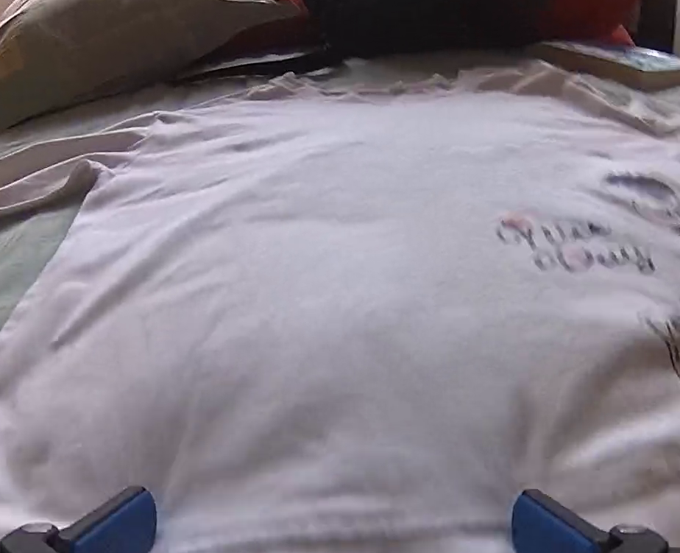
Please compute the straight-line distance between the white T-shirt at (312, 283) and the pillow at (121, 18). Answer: approx 60.2 centimetres
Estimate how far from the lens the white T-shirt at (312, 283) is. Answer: 22.2 centimetres.
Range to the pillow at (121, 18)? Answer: Around 62.9 centimetres.
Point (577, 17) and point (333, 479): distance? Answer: Straight line: 101.3 centimetres.
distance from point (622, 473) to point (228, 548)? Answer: My estimate is 11.6 centimetres.
